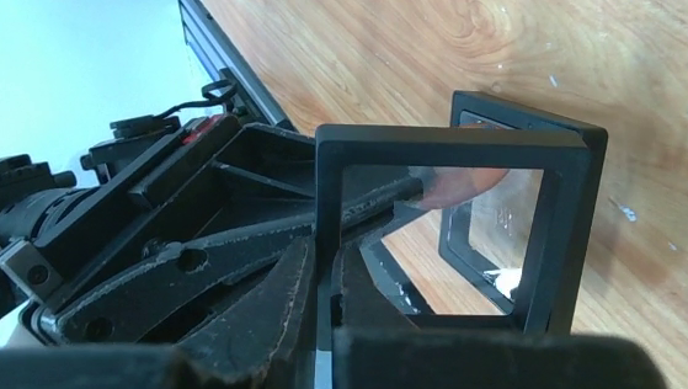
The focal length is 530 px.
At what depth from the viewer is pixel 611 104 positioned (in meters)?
0.150

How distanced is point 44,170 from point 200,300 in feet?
0.550

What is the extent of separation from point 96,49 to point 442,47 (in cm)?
62.6

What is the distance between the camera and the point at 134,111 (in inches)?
30.66

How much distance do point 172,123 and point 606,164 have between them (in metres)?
0.391

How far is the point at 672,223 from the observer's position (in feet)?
0.471

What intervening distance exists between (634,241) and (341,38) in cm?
19.7

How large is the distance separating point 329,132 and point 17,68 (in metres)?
0.692

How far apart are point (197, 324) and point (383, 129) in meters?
0.090

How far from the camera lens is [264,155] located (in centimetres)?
20.6

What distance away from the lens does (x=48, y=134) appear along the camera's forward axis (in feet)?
2.420

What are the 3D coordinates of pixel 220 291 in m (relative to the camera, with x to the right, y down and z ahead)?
(-0.039, 0.031, 0.170)

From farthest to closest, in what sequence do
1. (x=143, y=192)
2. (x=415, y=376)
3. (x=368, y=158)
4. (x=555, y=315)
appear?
1. (x=143, y=192)
2. (x=555, y=315)
3. (x=368, y=158)
4. (x=415, y=376)

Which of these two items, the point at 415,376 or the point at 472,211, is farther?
the point at 472,211

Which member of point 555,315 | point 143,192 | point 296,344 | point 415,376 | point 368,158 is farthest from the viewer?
point 143,192

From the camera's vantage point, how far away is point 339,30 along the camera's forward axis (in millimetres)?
298

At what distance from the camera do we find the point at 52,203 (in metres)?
0.218

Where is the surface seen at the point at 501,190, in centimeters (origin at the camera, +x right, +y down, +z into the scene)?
(4.7, -0.1, 15.5)

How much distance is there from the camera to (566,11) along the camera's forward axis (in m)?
0.154

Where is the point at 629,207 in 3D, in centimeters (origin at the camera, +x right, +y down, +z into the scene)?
(8.5, 0.4, 15.5)

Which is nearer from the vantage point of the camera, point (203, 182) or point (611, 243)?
point (611, 243)

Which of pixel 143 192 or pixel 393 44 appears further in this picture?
pixel 393 44

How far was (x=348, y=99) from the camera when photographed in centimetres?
31.4
